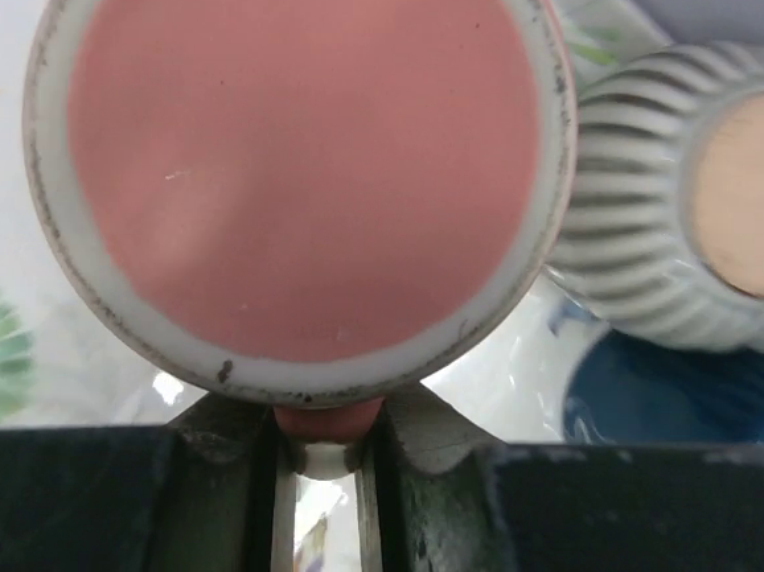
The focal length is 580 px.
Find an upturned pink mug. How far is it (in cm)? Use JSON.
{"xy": [303, 151], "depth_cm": 6.9}
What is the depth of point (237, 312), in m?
0.070
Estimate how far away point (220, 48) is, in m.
0.069
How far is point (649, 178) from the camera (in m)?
0.162
